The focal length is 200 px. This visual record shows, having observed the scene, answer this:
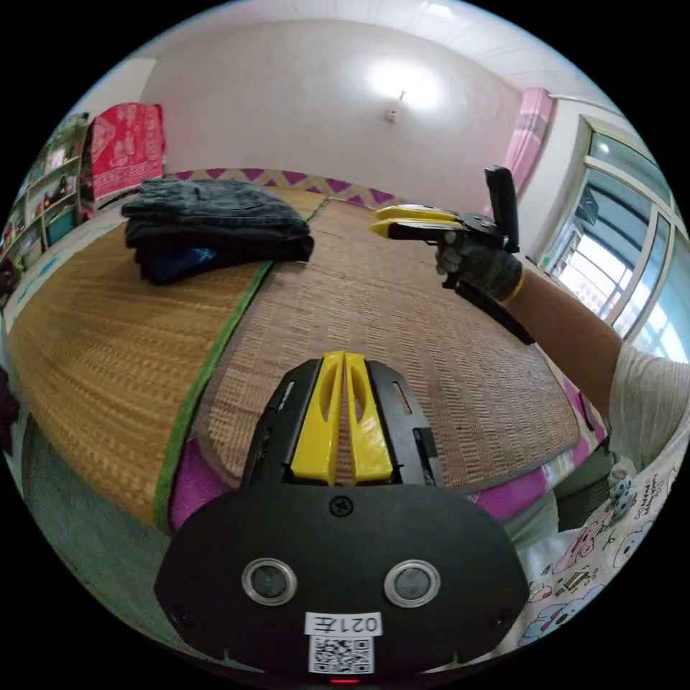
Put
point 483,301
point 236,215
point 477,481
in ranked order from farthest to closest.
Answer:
point 483,301
point 236,215
point 477,481

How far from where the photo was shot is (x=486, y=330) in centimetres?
50.8

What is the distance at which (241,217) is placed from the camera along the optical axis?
0.306 metres

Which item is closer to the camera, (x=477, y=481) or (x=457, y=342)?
(x=477, y=481)

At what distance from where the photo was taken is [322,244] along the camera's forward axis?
0.557 meters

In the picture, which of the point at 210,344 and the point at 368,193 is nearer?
the point at 210,344

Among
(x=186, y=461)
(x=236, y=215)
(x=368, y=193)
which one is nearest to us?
(x=186, y=461)

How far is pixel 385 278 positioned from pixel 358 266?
0.259 ft

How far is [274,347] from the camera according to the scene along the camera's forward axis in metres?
0.262

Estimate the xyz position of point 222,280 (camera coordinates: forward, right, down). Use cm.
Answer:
(30.1, -22.1, -12.2)

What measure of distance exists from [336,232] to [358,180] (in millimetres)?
1239

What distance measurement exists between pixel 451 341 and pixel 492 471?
0.890ft

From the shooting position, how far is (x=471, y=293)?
589 mm

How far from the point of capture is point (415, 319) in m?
0.415

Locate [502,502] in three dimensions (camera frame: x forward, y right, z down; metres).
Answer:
(0.199, 0.231, 0.230)

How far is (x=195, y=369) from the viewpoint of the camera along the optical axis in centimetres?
19.4

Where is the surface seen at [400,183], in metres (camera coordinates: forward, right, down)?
(1.389, 0.454, -1.467)

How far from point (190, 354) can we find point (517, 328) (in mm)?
855

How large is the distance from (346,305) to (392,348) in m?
0.120

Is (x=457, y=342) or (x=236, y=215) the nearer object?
(x=236, y=215)

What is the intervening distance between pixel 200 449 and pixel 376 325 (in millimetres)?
318

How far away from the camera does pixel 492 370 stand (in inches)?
15.27

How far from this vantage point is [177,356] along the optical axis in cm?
19.4
